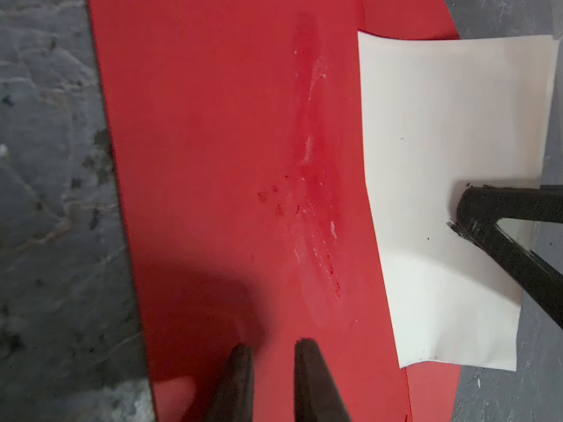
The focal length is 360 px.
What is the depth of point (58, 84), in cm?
7.1
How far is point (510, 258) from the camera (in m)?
0.14
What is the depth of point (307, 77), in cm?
12.1
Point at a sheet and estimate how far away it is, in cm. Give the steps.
Pixel: (455, 100)
Opposite edges: (453, 362), (457, 40)
Span in pixels = √((457 − 453)² + (362 − 40)²) = 322 px
Real span ≈ 13.1 cm
Distance from the camera = focal length × real span ÷ span in pixels = 360 × 13.1 ÷ 322 = 14.6 cm
